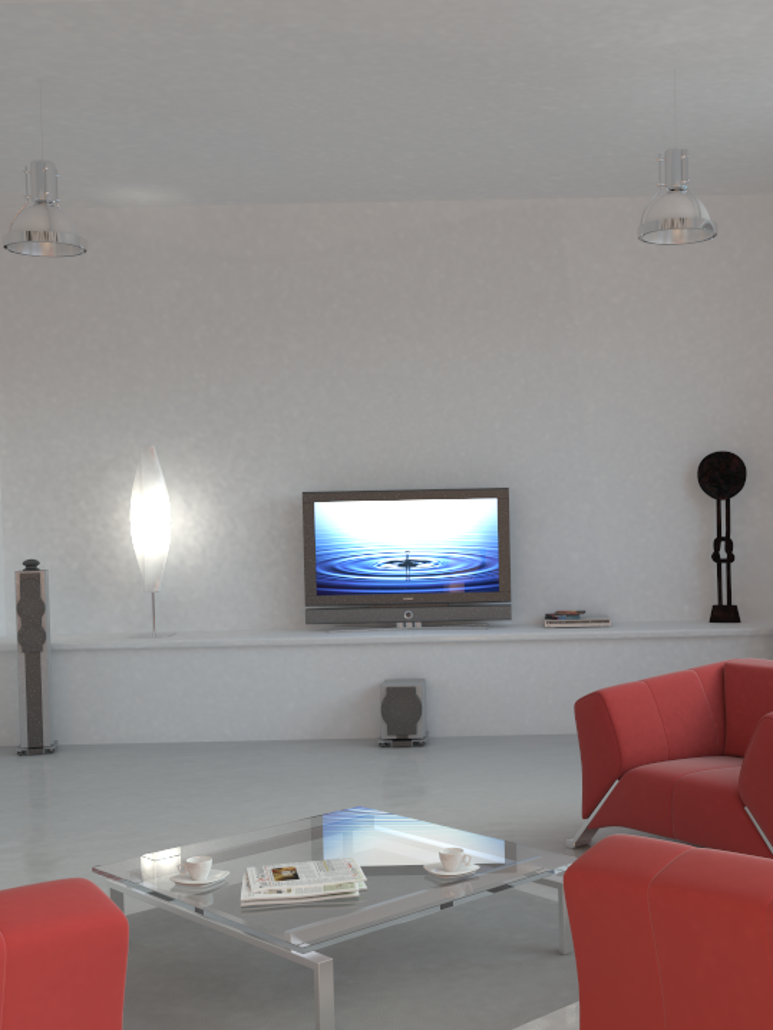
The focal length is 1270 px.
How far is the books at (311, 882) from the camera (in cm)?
386.0
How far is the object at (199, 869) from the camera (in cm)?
392.7
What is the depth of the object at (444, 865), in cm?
396.6
